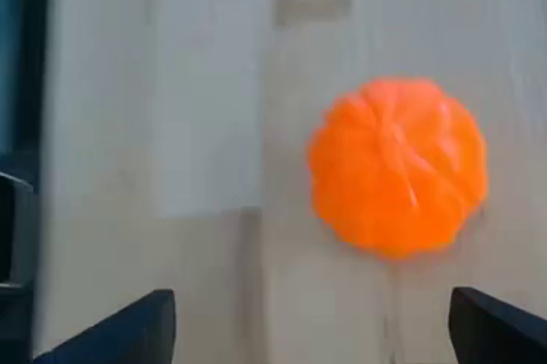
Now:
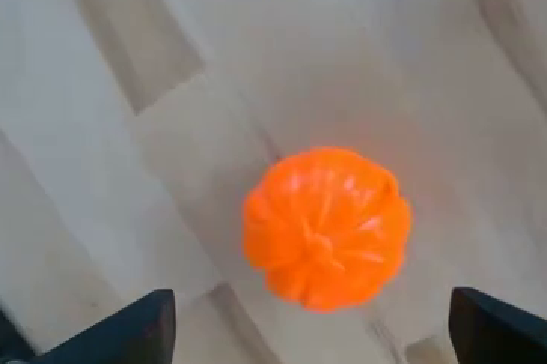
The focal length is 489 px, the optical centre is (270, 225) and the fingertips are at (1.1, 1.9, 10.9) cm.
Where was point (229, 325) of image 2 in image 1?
[240, 257]
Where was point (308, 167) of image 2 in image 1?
[410, 83]
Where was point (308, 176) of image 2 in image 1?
[407, 86]
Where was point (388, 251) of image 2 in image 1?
[458, 190]
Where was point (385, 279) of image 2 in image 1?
[442, 233]
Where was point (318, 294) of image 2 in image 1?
[371, 204]
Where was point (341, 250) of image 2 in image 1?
[414, 154]
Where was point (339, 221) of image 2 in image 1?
[420, 129]
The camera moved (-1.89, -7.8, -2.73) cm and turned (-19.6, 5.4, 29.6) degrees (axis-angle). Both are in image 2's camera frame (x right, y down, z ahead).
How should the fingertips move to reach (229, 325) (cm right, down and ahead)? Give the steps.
In image 1: (240, 257)
Lens distortion: small
Without the rotation = (240, 257) rotated by (19.6, -5.4, -29.6) degrees = (170, 117)
Shift in y = 117 − 325 = -208 px
Pixels from centre = 117 − 225 = -108 px
Depth = (focal length × move down − pixels from centre × move ahead) / shift = (489 × (-7.8) − (-108) × (-2.73)) / (-208) = (-3814.2 − 294.84) / (-208) = -4109.04 / (-208) = 19.8 cm
Right of the camera = (x − centre x) × depth / focal length = (229 − 270) × 19.8 / 489 = -1.7 cm
Down from the camera = (y − centre y) × depth / focal length = (325 − 225) × 19.8 / 489 = 4.0 cm
From the fingertips = (right, down, depth) − fingertips = (-1.7, 4.0, 19.8) − (1.1, 1.9, 10.9) = (-2.8, 2.1, 8.9) cm
Would closing now pinch that exact spot? no
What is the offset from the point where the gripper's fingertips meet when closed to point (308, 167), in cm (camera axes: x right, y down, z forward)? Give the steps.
In image 1: (410, 83)
Lens distortion: small
Without the rotation = (410, 83) rotated by (19.6, -5.4, -29.6) degrees = (234, -168)
Shift in y = -168 − 167 = -335 px
Pixels from centre = -168 − 225 = -393 px
Depth = (focal length × move down − pixels from centre × move ahead) / shift = (489 × (-7.8) − (-393) × (-2.73)) / (-335) = (-3814.2 − 1072.89) / (-335) = -4887.09 / (-335) = 14.6 cm
Right of the camera = (x − centre x) × depth / focal length = (308 − 270) × 14.6 / 489 = 1.1 cm
Down from the camera = (y − centre y) × depth / focal length = (167 − 225) × 14.6 / 489 = -1.7 cm
From the fingertips = (right, down, depth) − fingertips = (1.1, -1.7, 14.6) − (1.1, 1.9, 10.9) = (0.0, -3.6, 3.7) cm
Would closing now pinch that exact spot? no
